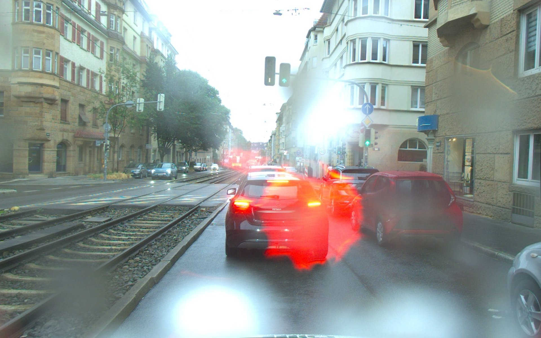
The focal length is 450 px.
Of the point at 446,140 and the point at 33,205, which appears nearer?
the point at 33,205

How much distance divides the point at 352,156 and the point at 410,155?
273 inches

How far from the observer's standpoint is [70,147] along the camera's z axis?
38.8 m

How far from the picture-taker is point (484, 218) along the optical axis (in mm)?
13220

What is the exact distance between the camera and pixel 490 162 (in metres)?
13.8

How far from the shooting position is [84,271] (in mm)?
6978

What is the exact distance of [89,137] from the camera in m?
41.0

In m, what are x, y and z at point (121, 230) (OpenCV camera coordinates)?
(-3.76, 1.51, 11.15)

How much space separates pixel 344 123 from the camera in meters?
35.0

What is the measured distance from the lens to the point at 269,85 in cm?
2170

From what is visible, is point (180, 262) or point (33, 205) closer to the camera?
point (180, 262)

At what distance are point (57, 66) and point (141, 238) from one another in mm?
29365

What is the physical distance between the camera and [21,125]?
33506mm

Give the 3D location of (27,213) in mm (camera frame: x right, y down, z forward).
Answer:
(-7149, 1303, 13130)

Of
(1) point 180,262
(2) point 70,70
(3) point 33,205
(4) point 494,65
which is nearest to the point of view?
(1) point 180,262

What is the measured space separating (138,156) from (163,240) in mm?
53555

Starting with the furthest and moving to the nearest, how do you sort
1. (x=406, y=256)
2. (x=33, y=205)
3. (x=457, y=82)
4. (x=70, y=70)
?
(x=70, y=70) > (x=457, y=82) > (x=33, y=205) > (x=406, y=256)

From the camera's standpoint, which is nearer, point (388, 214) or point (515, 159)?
point (388, 214)

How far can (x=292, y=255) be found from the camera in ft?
24.3

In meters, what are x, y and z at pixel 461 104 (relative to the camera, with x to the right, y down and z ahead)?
(6.53, -2.05, 15.88)

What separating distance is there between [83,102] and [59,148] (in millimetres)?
5479

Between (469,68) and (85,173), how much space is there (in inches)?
1413

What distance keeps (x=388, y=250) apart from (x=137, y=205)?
400 inches
